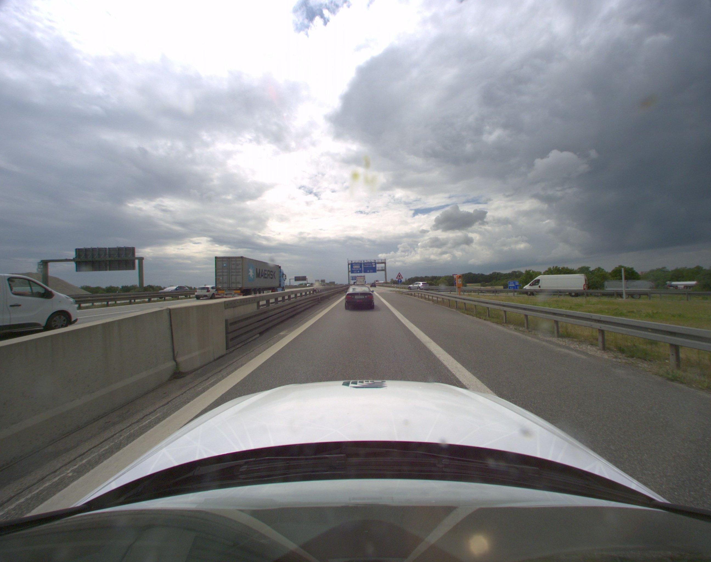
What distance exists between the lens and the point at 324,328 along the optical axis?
8878 mm

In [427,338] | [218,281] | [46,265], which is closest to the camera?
[427,338]

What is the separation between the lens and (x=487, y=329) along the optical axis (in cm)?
823

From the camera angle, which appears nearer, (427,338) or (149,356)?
(149,356)

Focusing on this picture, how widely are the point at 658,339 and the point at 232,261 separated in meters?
23.5

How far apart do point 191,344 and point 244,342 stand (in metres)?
1.96

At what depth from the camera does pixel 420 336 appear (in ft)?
24.2

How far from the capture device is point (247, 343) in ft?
22.0

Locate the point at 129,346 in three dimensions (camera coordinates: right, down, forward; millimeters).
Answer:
(-3130, 895, 3597)

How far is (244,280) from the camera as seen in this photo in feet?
78.9

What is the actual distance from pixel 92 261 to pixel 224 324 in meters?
59.9

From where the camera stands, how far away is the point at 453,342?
21.3 ft

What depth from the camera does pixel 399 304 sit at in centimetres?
1734

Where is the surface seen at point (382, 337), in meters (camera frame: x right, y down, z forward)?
(0.59, 1.55, 7.20)

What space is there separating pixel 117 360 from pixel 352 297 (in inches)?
424

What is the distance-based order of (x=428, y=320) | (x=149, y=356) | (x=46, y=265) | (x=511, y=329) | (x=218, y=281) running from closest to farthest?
(x=149, y=356), (x=511, y=329), (x=428, y=320), (x=218, y=281), (x=46, y=265)

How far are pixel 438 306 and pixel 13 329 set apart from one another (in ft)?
55.7

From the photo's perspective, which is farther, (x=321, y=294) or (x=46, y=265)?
(x=46, y=265)

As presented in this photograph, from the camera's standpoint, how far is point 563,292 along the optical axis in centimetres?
2867

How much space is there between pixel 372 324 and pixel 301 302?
528 cm

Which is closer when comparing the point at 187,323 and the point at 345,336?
the point at 187,323

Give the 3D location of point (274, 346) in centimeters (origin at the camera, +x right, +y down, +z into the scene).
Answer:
(-210, 161, 650)

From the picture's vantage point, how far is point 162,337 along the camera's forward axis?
164 inches
